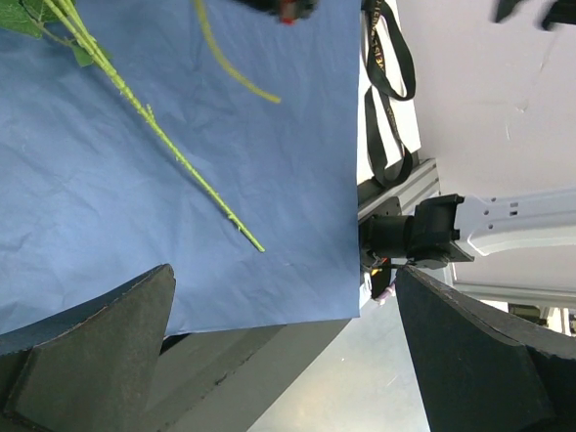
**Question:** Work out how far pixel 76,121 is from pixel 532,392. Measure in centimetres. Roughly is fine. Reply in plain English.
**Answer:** As the crow flies, pixel 76,121 to pixel 532,392 is 31 centimetres.

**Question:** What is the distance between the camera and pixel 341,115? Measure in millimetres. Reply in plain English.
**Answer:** The distance from the camera to pixel 341,115 is 535 millimetres.

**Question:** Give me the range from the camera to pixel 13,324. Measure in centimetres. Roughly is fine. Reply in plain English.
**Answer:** The distance between the lens and pixel 13,324 is 24 centimetres.

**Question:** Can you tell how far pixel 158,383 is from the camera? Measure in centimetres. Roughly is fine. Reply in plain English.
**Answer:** Seen from the camera, pixel 158,383 lies at a depth of 31 centimetres.

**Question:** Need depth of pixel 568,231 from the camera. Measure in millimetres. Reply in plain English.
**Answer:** Relative to the camera, pixel 568,231 sits at a depth of 372 millimetres.

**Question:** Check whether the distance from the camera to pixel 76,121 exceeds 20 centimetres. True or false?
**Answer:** True.

